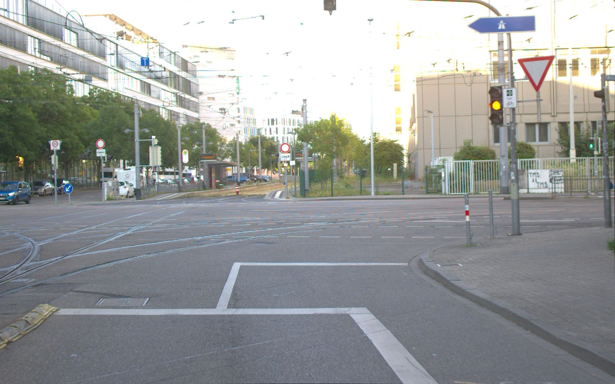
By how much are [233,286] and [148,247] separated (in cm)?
832

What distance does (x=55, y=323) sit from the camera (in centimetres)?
1131

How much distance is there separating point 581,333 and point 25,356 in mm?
5020

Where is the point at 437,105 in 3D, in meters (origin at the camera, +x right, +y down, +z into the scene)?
(9.57, -5.96, 79.76)

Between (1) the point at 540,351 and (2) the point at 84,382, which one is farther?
(1) the point at 540,351

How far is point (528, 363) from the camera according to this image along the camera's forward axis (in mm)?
9097

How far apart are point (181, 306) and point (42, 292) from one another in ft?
8.51

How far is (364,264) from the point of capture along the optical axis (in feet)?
61.2

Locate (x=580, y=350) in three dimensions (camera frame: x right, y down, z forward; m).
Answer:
(2.33, 1.37, 9.32)

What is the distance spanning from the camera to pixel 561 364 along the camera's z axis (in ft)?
29.7

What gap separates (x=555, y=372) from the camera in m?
8.66

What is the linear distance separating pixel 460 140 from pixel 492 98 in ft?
12.4

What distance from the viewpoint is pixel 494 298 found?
13.2 meters

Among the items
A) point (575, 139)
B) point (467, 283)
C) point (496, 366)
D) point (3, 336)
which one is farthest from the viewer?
point (575, 139)

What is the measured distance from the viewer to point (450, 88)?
3138 inches

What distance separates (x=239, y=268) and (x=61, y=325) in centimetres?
674

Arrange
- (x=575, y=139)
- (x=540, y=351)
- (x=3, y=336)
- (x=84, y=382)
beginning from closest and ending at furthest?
1. (x=84, y=382)
2. (x=540, y=351)
3. (x=3, y=336)
4. (x=575, y=139)

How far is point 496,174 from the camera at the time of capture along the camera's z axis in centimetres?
6696

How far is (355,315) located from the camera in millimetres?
12035

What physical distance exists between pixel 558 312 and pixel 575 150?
216 feet

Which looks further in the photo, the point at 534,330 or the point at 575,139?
the point at 575,139

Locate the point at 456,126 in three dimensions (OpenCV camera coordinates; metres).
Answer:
(10.99, -4.44, 79.63)

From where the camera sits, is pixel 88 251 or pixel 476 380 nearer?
pixel 476 380
